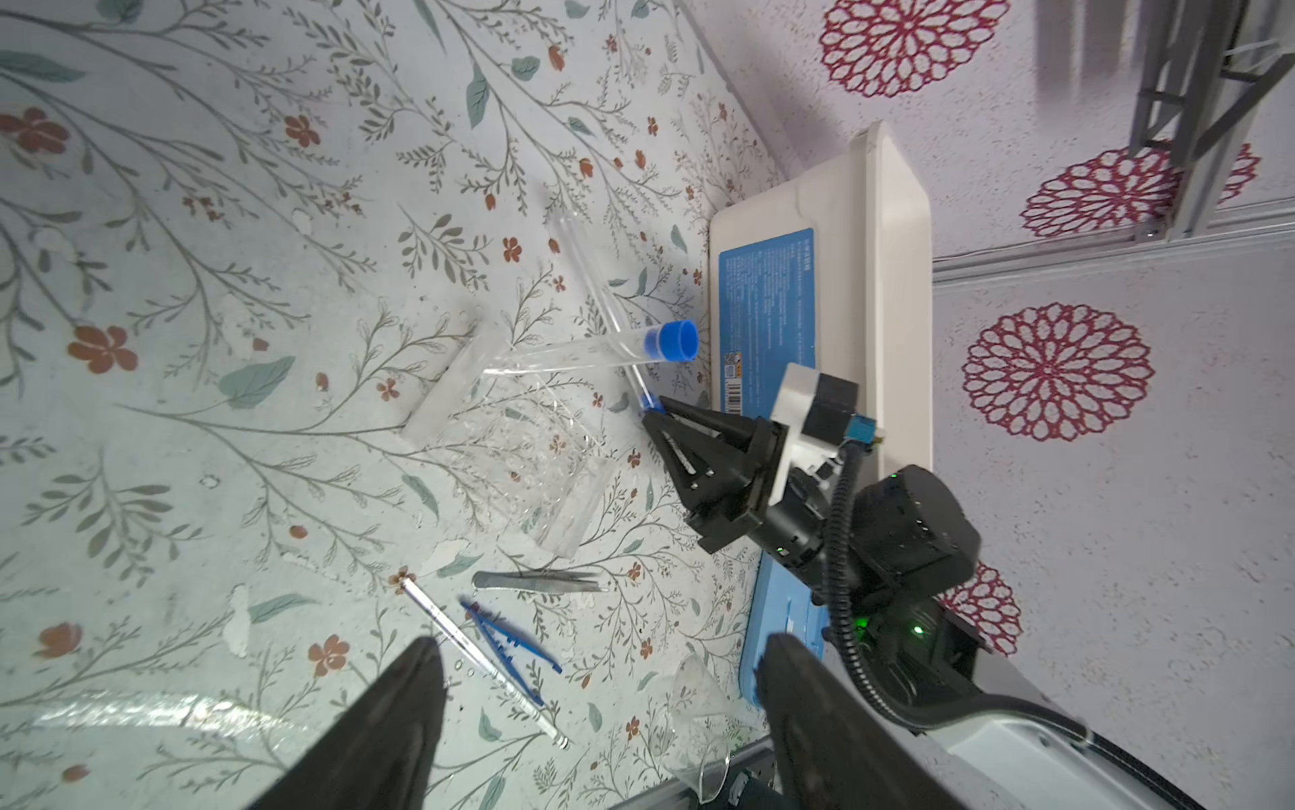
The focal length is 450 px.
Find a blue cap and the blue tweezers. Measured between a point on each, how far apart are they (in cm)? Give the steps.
Blue cap: pixel (672, 344), depth ≈ 18.3 cm
Blue tweezers: pixel (487, 626), depth ≈ 30.0 cm
Difference across the image ≈ 19.2 cm
Depth difference = 30.0 − 18.3 = 11.7 cm
Distance = √(difference across the image² + depth difference²) = √(19.2² + 11.7²) = 22.5 cm
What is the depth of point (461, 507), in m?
0.29
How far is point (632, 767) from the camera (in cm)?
41.3
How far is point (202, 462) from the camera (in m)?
0.20
